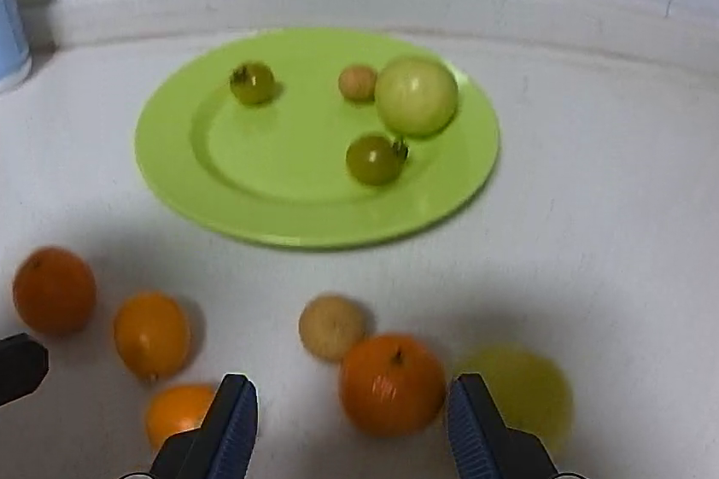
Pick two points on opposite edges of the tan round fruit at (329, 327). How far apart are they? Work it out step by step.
Actual span ~ 2.7 cm
Edges: (307, 350), (354, 303)
Span in the image = sqrt((354 - 307)**2 + (350 - 303)**2) = 66 px
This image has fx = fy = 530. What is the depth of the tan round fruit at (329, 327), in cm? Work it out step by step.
Distance = focal length * actual span / span in the image = 530 * 2.7 / 66 = 21.7 cm
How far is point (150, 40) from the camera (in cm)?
42.3
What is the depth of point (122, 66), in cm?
39.2
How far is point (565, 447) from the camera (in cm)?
19.6
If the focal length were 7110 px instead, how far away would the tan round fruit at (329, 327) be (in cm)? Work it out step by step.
Distance = focal length * actual span / span in the image = 7110 * 2.7 / 66 = 290.9 cm
